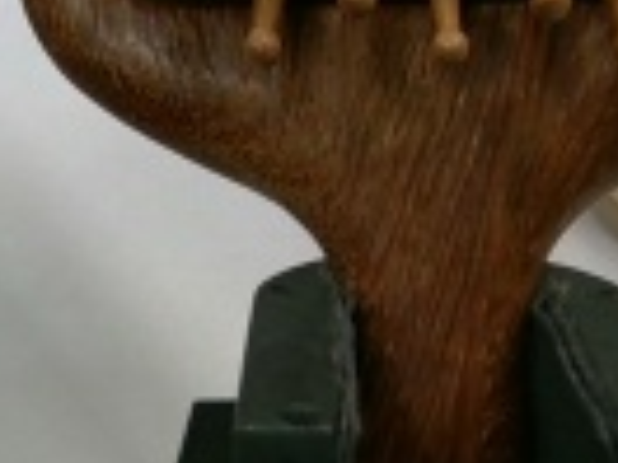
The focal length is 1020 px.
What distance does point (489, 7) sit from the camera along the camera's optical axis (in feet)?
0.30

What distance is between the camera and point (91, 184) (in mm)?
297

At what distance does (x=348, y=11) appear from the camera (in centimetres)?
8.6

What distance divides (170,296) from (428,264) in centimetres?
18.1

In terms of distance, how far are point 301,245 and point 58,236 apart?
6.7 cm

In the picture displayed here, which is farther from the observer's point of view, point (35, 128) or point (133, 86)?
point (35, 128)

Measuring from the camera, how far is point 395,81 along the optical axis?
0.302ft

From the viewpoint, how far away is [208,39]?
0.305 feet

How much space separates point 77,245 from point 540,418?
0.679ft

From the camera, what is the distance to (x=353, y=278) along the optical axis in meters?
0.09

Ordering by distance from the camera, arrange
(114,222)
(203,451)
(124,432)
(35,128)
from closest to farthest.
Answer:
(203,451), (124,432), (114,222), (35,128)

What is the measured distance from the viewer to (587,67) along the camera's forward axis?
0.299ft

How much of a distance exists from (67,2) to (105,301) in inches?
6.97

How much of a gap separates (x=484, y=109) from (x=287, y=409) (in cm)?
3.4

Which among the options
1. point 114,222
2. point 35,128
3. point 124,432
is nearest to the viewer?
point 124,432

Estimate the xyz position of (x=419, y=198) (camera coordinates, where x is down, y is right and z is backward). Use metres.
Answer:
(-0.003, 0.010, -0.092)

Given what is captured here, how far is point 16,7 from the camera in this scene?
36.5cm

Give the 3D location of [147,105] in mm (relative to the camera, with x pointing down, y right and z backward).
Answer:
(-11, -15, -94)

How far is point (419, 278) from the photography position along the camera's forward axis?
0.09m

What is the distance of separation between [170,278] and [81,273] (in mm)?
23

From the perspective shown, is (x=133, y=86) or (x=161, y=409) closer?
(x=133, y=86)

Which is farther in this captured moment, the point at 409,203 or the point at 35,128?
the point at 35,128

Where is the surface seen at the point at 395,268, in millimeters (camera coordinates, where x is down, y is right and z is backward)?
(4, 8, -92)
